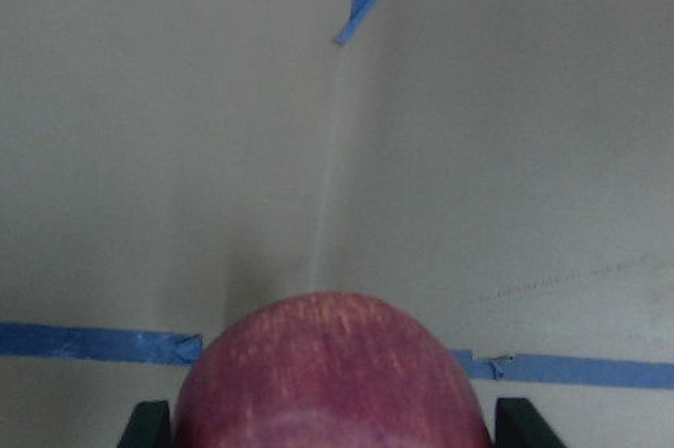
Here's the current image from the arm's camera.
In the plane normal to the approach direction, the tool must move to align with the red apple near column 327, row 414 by 0.2 centimeters left and 0.8 centimeters up.
